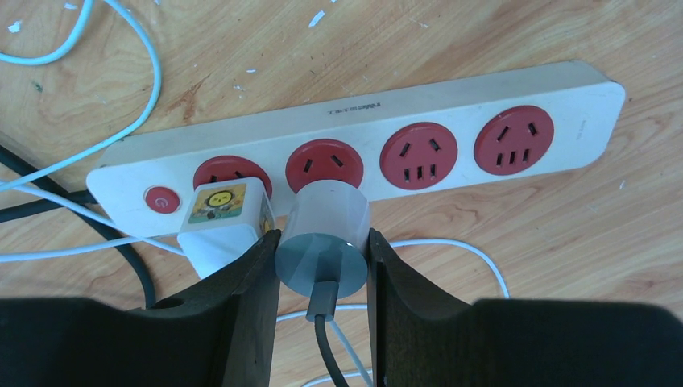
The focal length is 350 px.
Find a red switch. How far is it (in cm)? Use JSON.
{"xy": [162, 199], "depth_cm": 16.6}
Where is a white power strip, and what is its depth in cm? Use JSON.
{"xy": [152, 160], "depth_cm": 15.5}
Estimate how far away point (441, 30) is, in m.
0.16
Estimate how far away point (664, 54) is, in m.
0.17
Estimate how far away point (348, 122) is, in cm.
15.4
